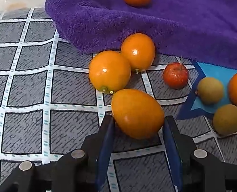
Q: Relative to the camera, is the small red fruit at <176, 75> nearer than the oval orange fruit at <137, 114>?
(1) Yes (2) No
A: 2
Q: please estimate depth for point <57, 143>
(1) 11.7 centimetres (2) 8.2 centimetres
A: 1
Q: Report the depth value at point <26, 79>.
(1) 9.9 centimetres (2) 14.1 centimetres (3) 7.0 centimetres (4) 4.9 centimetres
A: 2
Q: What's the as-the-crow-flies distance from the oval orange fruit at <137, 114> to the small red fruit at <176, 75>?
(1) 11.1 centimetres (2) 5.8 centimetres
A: 2
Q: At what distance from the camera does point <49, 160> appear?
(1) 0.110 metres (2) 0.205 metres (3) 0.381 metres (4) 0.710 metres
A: 1
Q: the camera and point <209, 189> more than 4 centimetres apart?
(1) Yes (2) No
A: 1
